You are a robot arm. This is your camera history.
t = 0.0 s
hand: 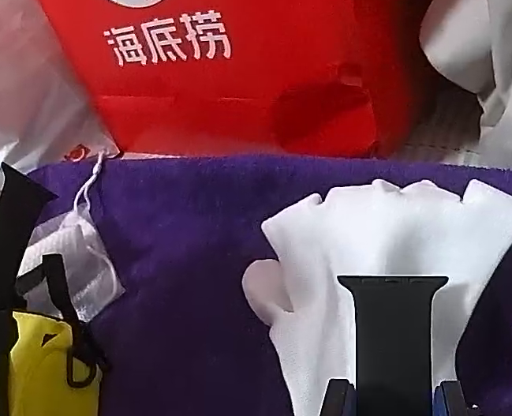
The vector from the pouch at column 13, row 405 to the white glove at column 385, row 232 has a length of 18.9 centimeters.
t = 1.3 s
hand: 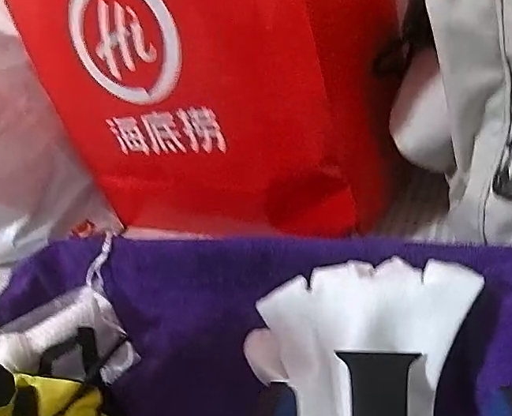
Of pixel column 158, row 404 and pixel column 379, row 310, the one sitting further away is pixel column 158, row 404.
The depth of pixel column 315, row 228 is 28.6 centimeters.
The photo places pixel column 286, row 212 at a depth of 28.8 centimeters.
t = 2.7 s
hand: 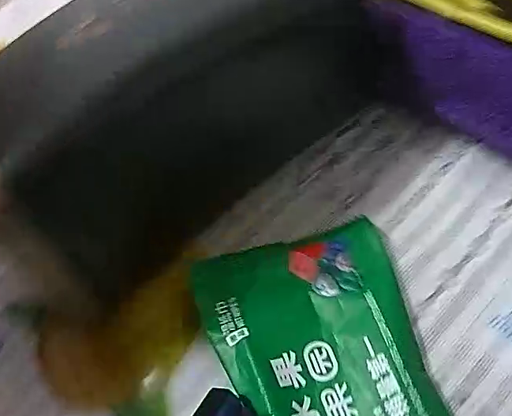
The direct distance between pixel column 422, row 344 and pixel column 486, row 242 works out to 3.7 centimeters.
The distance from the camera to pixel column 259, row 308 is 13.0 centimeters.
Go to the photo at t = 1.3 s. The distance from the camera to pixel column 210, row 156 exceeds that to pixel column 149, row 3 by 5.3 centimeters.
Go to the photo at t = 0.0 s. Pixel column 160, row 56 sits 26.5 centimeters from the camera.
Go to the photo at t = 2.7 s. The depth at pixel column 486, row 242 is 12.9 centimeters.
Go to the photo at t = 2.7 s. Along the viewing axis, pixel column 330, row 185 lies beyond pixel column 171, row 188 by 2.2 centimeters.
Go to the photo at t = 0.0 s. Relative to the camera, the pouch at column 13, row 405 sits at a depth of 20.1 centimeters.
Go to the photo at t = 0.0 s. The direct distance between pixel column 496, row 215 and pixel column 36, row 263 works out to 22.4 centimeters.
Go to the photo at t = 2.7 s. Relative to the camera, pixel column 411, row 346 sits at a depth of 11.6 centimeters.
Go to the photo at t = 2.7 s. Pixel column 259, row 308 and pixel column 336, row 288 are 2.1 centimeters apart.
